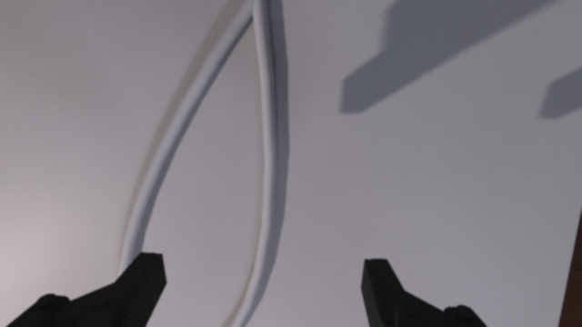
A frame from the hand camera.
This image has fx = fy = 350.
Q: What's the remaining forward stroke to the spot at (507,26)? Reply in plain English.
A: 54 mm or so.
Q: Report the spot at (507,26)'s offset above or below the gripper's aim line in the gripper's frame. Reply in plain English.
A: The spot at (507,26) is 78 mm up.
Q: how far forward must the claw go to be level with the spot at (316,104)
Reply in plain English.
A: 53 mm in the pointing direction.
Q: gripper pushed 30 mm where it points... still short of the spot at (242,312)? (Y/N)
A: Y
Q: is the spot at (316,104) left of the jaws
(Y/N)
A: N
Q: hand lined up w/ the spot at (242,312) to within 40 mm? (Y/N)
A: N
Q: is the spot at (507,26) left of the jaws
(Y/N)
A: N
